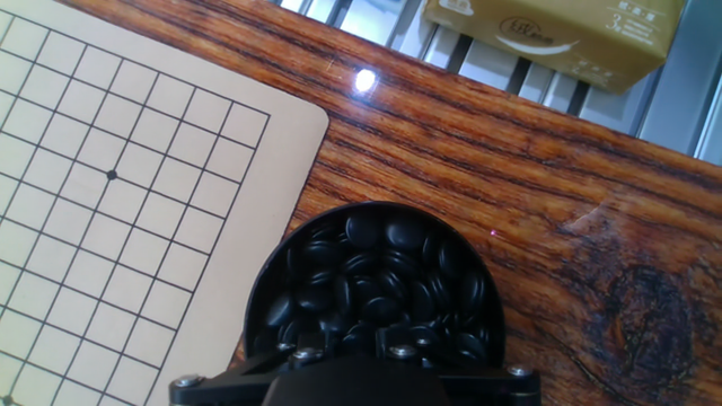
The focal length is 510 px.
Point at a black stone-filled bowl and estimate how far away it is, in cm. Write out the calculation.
Pixel: (375, 268)
Opposite edges: (258, 277), (494, 287)
Size in pixels = sqrt((494 - 258)**2 + (287 - 277)**2) = 236 px
Physical size ~ 11.8 cm
Distance = focal length * physical size / size in pixels = 510 * 11.8 / 236 = 25.5 cm
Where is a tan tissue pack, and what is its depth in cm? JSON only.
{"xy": [600, 40], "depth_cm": 27.4}
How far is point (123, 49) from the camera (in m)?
0.31
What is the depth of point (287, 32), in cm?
31.6
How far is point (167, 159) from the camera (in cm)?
30.2
